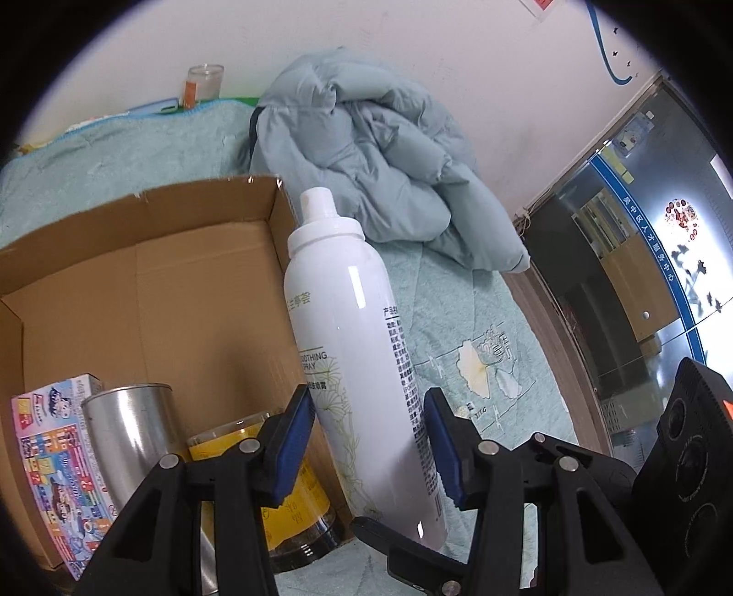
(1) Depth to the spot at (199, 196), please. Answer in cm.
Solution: About 23.3 cm from the camera.
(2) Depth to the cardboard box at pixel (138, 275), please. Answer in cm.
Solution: About 22.3 cm from the camera.
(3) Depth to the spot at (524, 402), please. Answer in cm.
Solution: About 38.2 cm from the camera.
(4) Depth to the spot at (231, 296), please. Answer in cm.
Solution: About 26.3 cm from the camera.
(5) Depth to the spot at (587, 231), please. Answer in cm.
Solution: About 158.6 cm from the camera.
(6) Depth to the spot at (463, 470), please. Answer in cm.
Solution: About 7.6 cm from the camera.
